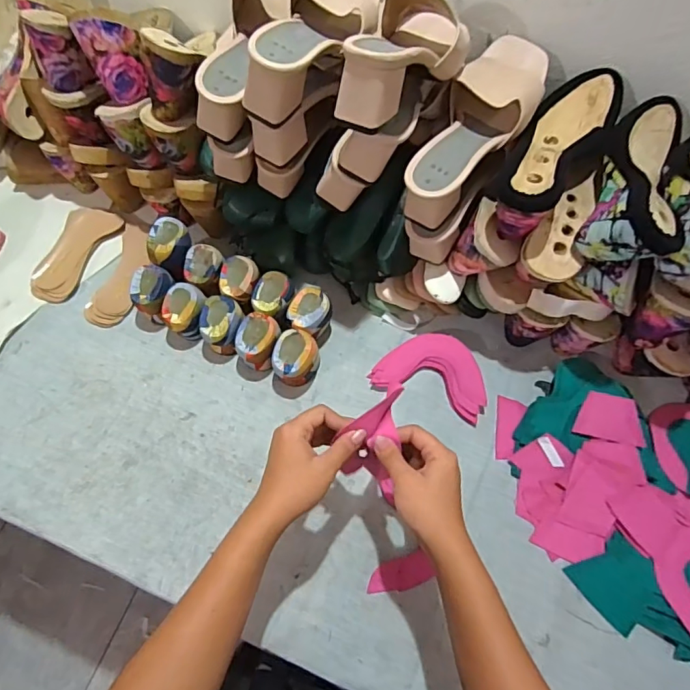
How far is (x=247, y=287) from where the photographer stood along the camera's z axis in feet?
2.06

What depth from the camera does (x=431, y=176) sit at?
0.52 m

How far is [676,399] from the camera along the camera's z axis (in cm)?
68.1

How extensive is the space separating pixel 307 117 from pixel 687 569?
0.63 meters

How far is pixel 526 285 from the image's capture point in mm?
607

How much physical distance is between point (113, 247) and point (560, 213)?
1.923 ft

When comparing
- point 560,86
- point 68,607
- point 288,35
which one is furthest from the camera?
point 68,607

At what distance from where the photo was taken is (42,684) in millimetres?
998

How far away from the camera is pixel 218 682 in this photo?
0.34 meters

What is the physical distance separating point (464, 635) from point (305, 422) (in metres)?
0.20

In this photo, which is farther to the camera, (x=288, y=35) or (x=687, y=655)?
(x=687, y=655)

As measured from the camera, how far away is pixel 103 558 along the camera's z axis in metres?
0.51

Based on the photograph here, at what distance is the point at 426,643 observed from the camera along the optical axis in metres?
0.52

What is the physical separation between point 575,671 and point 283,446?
39.0cm

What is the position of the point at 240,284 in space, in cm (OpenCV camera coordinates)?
(-14.0, -7.8, 62.6)

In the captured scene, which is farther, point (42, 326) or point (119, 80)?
point (42, 326)

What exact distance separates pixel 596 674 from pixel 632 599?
8.6 cm

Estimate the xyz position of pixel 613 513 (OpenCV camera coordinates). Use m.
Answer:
(0.294, 0.191, 0.588)

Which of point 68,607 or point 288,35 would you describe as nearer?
point 288,35

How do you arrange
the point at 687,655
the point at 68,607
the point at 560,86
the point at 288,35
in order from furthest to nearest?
the point at 68,607 > the point at 560,86 > the point at 687,655 > the point at 288,35

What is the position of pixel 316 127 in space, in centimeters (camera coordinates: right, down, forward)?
(-3.6, -24.1, 55.2)

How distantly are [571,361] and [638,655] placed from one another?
31.8 centimetres

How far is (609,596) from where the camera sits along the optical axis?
0.56 m
